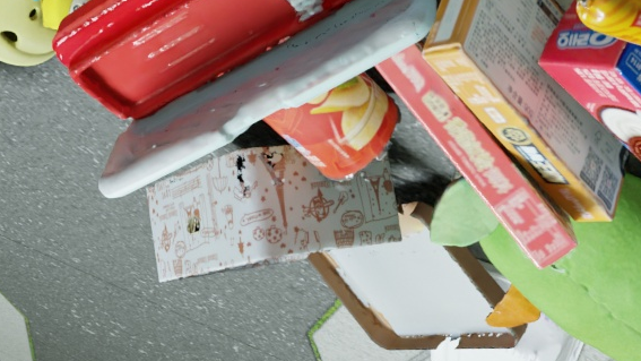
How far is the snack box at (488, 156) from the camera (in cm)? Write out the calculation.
Edges: (394, 54), (562, 257)
True size ≈ 14.5 cm
Size in the image = √((562 - 394)² + (257 - 54)²) = 264 px
Focal length ≈ 1040 px
Distance = focal length × true size / size in the image = 1040 × 14.5 / 264 = 57.1 cm
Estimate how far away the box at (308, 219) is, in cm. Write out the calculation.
Edges: (150, 212), (525, 327)
True size ≈ 30.1 cm
Size in the image = √((525 - 150)² + (327 - 212)²) = 392 px
Distance = focal length × true size / size in the image = 1040 × 30.1 / 392 = 79.9 cm
